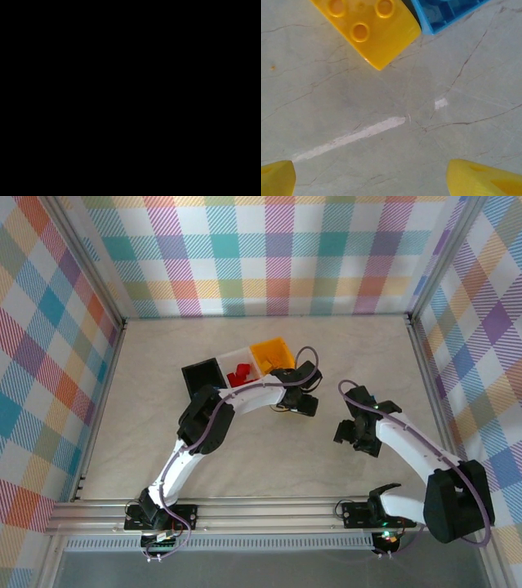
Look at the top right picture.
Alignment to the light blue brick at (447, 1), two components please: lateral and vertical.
right: 3.5 cm / up: 7.3 cm
